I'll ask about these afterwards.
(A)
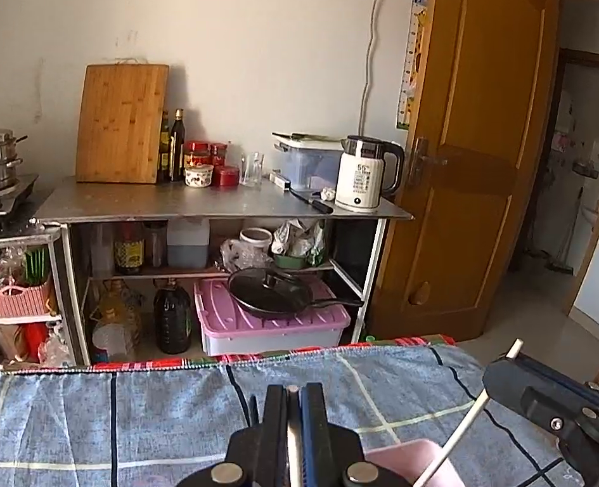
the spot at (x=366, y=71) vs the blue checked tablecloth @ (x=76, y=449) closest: The blue checked tablecloth @ (x=76, y=449).
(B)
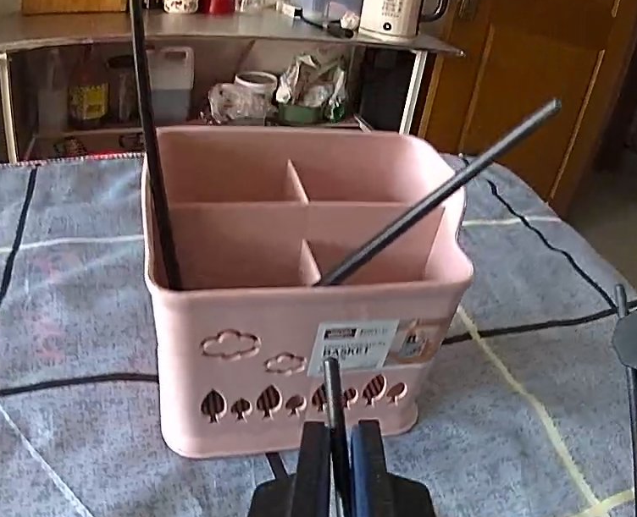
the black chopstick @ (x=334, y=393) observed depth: 0.14 meters.
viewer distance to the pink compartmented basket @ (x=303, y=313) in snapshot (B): 0.22 meters.
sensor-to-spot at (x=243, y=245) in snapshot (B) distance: 0.24 meters.
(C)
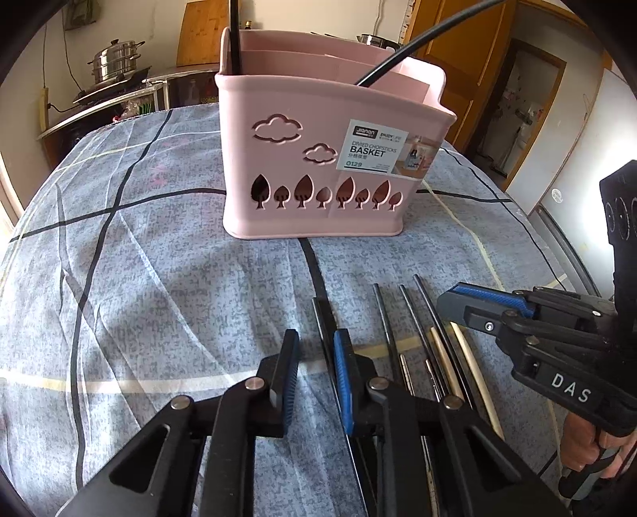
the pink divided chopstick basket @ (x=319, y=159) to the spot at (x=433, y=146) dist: 0.08 meters.
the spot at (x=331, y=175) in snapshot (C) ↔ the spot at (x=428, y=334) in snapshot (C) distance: 0.12 meters.
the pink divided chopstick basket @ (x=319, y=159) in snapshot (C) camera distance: 0.13 meters.
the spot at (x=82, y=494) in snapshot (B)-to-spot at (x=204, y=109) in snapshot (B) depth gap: 1.26 meters.
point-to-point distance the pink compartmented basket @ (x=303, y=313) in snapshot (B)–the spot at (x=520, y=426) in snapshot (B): 0.17 meters.
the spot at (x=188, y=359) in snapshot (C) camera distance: 0.11 meters.
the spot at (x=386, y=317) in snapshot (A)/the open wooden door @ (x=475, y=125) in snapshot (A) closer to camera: The open wooden door @ (x=475, y=125) in snapshot (A).
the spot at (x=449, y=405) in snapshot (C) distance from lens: 0.06 meters.
